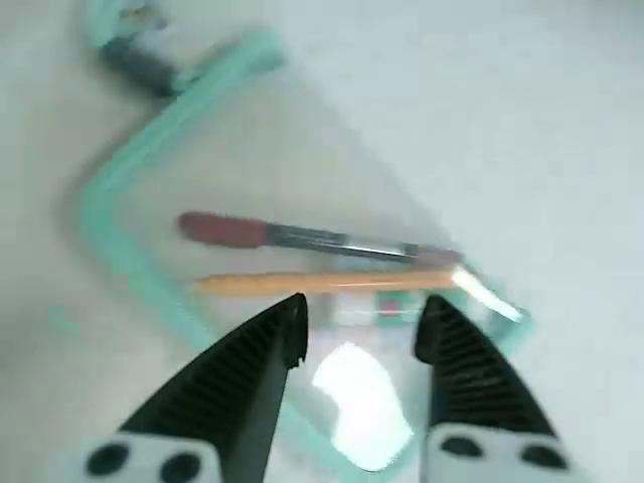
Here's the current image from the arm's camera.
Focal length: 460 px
Question: please estimate depth for the orange pencil @ column 322, row 284
Give it in cm. Digits only.
Answer: 25.2

Question: How far off is the slim pen @ column 302, row 234 from whoever took this picture in cm? Digits only.
Answer: 25.3

Question: The point at column 606, row 268 — depth in cm? Digits only.
Answer: 29.5

Question: Camera distance of the point at column 135, row 227 in cm? Digits only.
Answer: 23.7

Question: Depth ordering question: the point at column 86, row 254 in front of the point at column 410, row 189 relative to the camera? Write 1 for yes and 0 for no.
Answer: 1

Question: For this image, determine the depth of the point at column 53, row 454. Give it in cm. Digits only.
Answer: 22.3

Question: For this image, determine the depth of the point at column 315, row 404. Give it in cm. Digits only.
Answer: 25.4

Question: Measure the straight-line distance from the slim pen @ column 302, row 234 to the orange pencil @ column 322, row 284. Give it in cm. Digits only.
Answer: 3.0

